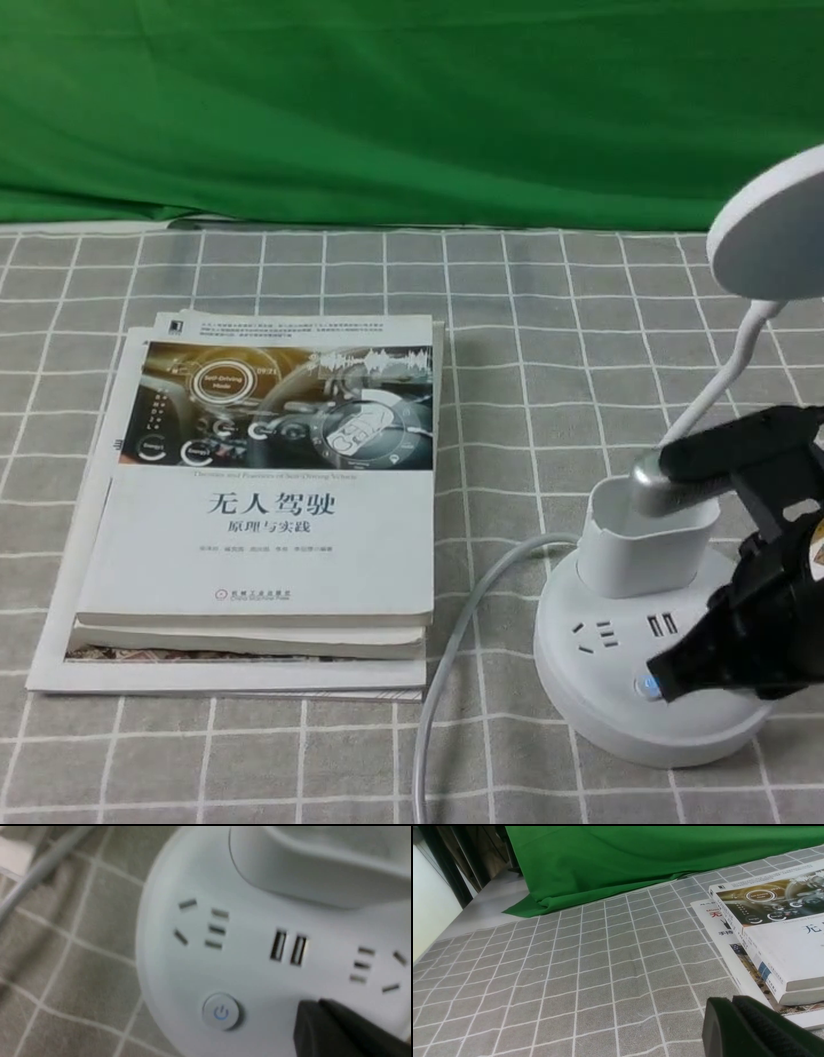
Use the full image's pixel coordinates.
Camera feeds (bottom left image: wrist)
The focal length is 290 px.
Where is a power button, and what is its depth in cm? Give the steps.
Pixel: (221, 1011)
Edge pixels: (203, 1006), (239, 1016)
Size in pixels = sqrt((239 - 203)**2 + (1016 - 1006)**2) = 37 px
Physical size ~ 1.6 cm
Distance from the camera = focal length * physical size / size in pixels = 290 * 1.6 / 37 = 12.5 cm
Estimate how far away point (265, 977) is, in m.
0.13
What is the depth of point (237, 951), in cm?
12.7
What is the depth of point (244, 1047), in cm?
13.0
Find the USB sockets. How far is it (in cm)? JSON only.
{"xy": [298, 950], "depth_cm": 12.7}
